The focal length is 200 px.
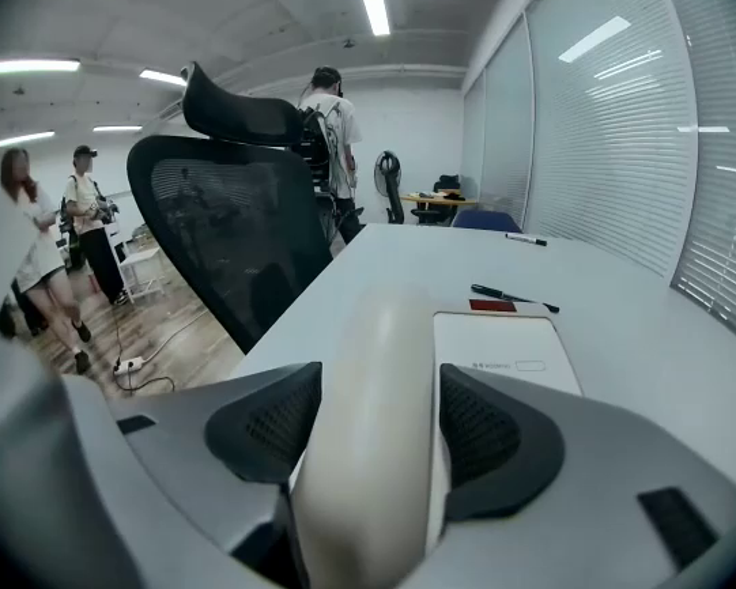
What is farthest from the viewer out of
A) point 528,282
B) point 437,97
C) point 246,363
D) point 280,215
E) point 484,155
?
point 437,97

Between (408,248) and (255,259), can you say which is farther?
(408,248)

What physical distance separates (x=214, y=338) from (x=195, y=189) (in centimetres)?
151.9

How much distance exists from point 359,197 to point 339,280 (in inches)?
147.63

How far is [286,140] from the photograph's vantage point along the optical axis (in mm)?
425

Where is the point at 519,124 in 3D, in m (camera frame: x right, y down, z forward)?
(1.182, -1.294, 1.036)

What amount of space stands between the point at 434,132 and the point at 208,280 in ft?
12.873

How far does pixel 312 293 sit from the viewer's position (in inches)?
13.13

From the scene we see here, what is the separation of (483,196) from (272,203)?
2460mm

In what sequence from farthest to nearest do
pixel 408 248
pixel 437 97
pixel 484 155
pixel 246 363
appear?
pixel 437 97
pixel 484 155
pixel 408 248
pixel 246 363

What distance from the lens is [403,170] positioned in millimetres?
3244

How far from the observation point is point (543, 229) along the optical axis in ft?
3.314

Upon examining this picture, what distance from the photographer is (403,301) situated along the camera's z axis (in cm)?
31.0

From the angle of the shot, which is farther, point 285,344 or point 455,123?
point 455,123

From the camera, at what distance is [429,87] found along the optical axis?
2.306 m

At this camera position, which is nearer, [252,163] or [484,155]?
[252,163]

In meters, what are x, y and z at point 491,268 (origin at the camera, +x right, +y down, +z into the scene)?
(0.267, -0.051, 0.398)

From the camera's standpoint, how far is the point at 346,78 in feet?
7.372

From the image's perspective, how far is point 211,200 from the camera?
279 mm

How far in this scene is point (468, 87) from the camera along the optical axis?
1880 millimetres

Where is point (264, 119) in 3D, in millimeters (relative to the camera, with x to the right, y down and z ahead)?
(-247, -394, 345)

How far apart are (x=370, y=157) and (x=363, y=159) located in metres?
0.134

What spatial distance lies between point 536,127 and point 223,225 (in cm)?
177.9
